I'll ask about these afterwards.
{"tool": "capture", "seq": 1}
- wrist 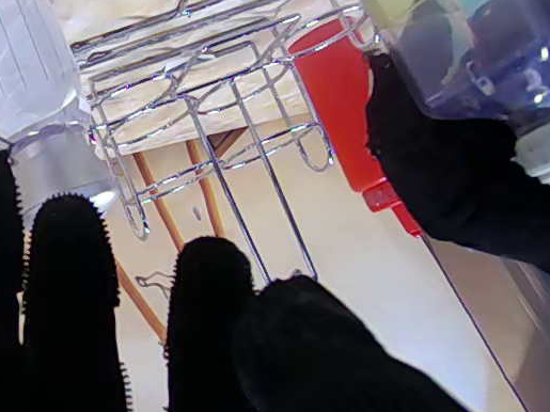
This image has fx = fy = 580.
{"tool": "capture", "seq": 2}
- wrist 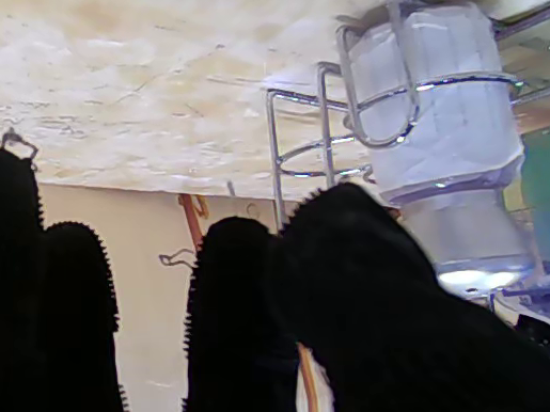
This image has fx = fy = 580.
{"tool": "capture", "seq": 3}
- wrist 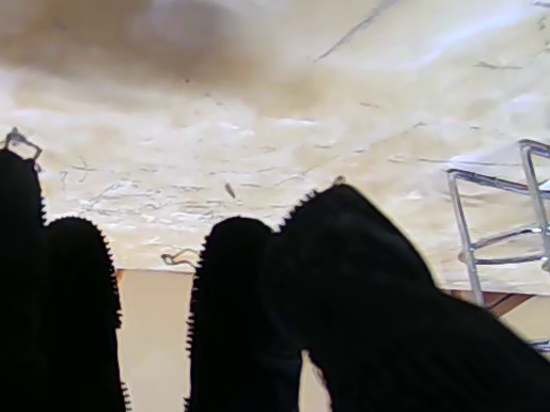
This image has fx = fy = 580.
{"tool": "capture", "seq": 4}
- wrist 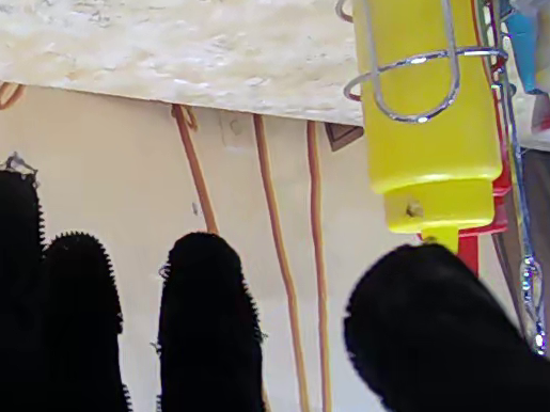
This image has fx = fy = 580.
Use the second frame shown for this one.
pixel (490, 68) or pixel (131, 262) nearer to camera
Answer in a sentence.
Of the two, pixel (490, 68) and pixel (131, 262), the one nearest the camera is pixel (490, 68).
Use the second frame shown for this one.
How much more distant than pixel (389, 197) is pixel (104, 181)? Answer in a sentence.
The range offset of pixel (104, 181) beyond pixel (389, 197) is 18.3 centimeters.
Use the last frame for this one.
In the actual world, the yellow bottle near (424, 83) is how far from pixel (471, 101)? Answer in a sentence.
Between the yellow bottle near (424, 83) and pixel (471, 101), the distance is 1.8 centimeters.
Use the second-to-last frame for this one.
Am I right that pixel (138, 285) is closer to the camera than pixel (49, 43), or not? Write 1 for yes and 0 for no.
0
